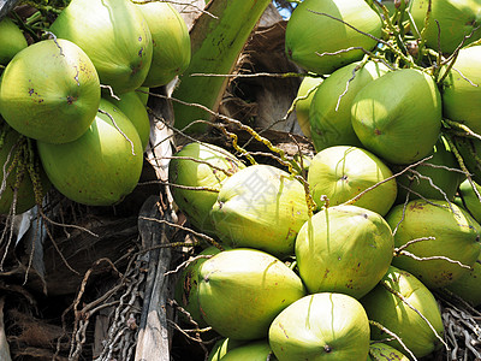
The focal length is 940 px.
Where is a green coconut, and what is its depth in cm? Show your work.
Location: (245, 291)
Edge pixels: (199, 301), (301, 280)
Apparent size = √((301 - 199)² + (301 - 280)²) = 104 px
Physical size ≈ 22.0 cm
Distance from the camera = focal length × physical size / apparent size = 940 × 22.0 / 104 = 198.8 cm
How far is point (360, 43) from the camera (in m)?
2.384
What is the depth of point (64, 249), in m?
2.449
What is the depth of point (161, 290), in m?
2.195
